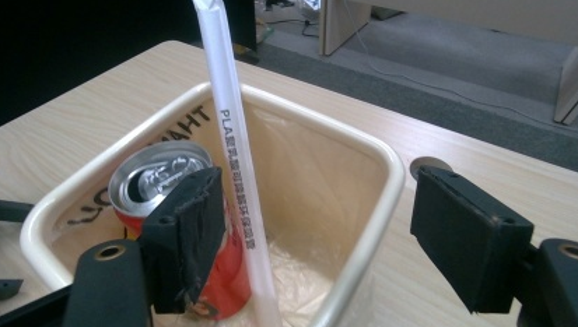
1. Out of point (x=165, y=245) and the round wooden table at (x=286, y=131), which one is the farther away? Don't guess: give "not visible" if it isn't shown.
not visible
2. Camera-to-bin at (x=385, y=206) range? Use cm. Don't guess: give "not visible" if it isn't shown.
15.0 centimetres
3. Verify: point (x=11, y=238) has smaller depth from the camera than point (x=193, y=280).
no
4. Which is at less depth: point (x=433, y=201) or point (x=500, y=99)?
point (x=433, y=201)
